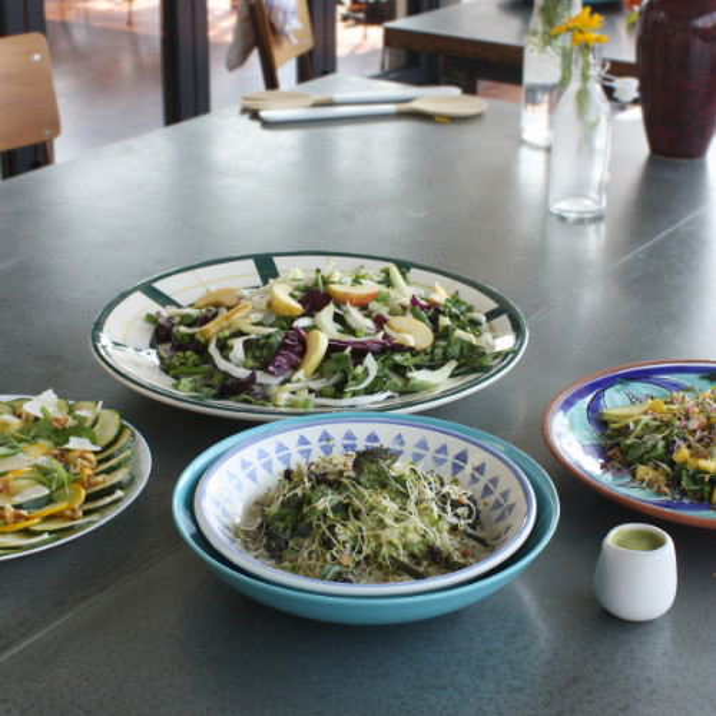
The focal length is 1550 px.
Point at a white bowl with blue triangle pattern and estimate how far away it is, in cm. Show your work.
Pixel: (355, 436)
Endpoints: (198, 487), (533, 493)
Apparent size = √((533 - 198)² + (493 - 487)²) = 335 px
Actual size ≈ 25.1 cm
Depth = focal length × actual size / apparent size = 1550 × 25.1 / 335 = 116.1 cm
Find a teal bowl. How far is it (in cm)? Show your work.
Pixel: (367, 603)
Endpoints: (189, 546), (544, 546)
Apparent size = 544 - 189 = 355 px
Actual size ≈ 23.8 cm
Depth = focal length × actual size / apparent size = 1550 × 23.8 / 355 = 103.9 cm
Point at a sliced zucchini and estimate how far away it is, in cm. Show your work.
Pixel: (62, 524)
Endpoints: (27, 529), (98, 519)
Apparent size = √((98 - 27)² + (529 - 519)²) = 72 px
Actual size ≈ 5.2 cm
Depth = focal length × actual size / apparent size = 1550 × 5.2 / 72 = 111.9 cm
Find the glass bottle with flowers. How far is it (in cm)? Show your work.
Pixel: (580, 128)
Endpoints: (577, 219), (586, 7)
Apparent size = √((586 - 577)² + (219 - 7)²) = 212 px
Actual size ≈ 25.6 cm
Depth = focal length × actual size / apparent size = 1550 × 25.6 / 212 = 187.2 cm
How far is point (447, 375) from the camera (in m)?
1.34
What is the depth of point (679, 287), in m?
1.69
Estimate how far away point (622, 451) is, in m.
1.24
